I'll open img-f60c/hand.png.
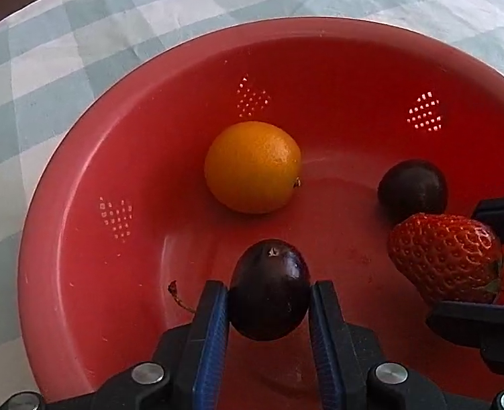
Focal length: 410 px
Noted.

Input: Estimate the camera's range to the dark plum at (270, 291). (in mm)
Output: roughly 117 millimetres
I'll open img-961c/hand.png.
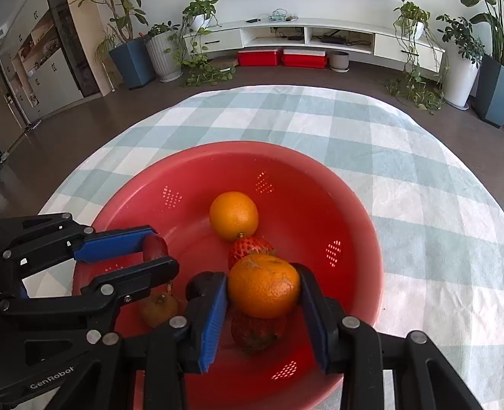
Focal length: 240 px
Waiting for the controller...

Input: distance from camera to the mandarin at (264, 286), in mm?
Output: roughly 105 millimetres
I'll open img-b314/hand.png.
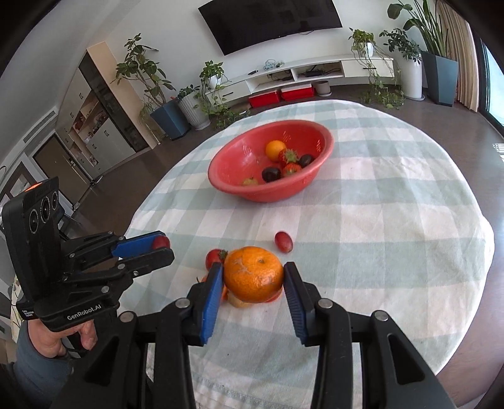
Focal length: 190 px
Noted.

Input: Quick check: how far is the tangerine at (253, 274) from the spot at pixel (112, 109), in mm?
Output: roughly 3687 millimetres
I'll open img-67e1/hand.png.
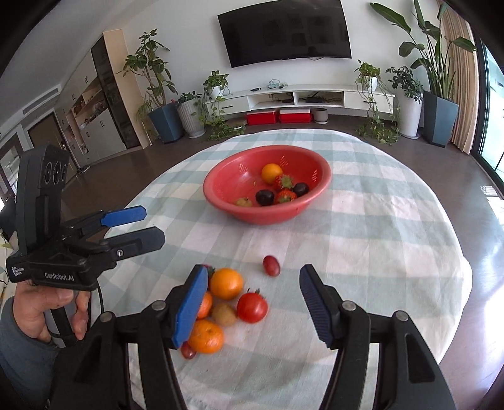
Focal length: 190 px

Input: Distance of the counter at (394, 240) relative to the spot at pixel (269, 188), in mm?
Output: roughly 228 millimetres
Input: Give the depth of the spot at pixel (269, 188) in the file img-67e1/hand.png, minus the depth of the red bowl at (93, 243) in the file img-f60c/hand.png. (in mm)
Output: 215 millimetres
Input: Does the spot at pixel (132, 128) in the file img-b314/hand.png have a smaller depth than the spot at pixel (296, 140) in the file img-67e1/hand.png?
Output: no
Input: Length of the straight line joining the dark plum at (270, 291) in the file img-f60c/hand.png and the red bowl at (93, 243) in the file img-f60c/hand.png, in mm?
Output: roughly 62 millimetres
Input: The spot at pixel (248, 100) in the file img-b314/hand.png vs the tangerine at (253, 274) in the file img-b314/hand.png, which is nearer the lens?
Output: the tangerine at (253, 274) in the file img-b314/hand.png
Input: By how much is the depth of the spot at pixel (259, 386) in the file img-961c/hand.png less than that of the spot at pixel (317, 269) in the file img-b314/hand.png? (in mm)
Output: 104 millimetres
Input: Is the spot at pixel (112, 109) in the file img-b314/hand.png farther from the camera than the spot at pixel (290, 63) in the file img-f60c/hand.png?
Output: yes
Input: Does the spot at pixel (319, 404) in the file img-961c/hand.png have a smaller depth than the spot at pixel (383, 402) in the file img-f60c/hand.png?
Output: no
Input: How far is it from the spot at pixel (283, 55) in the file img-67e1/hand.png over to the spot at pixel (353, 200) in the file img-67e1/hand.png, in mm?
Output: roughly 2097 millimetres
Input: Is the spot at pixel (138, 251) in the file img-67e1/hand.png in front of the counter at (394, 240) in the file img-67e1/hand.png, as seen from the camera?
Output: yes
